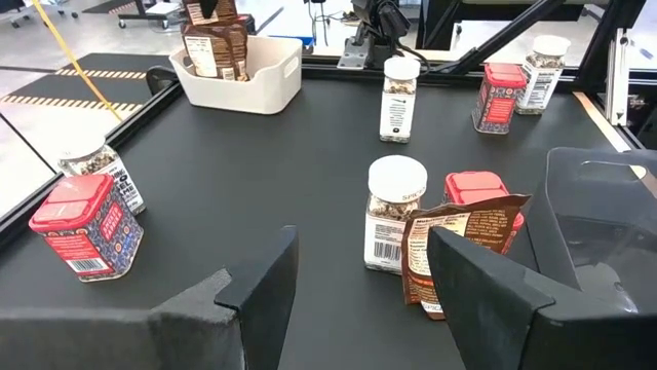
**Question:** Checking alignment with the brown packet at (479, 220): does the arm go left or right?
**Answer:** right

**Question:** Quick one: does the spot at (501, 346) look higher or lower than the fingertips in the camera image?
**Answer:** lower

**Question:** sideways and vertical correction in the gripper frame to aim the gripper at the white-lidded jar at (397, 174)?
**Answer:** 4.1 centimeters right and 2.3 centimeters down

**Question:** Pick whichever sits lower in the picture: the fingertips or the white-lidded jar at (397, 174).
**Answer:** the fingertips

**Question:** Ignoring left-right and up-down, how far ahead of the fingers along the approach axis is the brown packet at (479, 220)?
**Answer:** 11.3 centimeters

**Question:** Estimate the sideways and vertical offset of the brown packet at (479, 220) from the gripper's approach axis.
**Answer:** 9.3 centimeters right and 4.4 centimeters down

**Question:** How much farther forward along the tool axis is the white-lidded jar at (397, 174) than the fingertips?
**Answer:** 15.1 centimeters

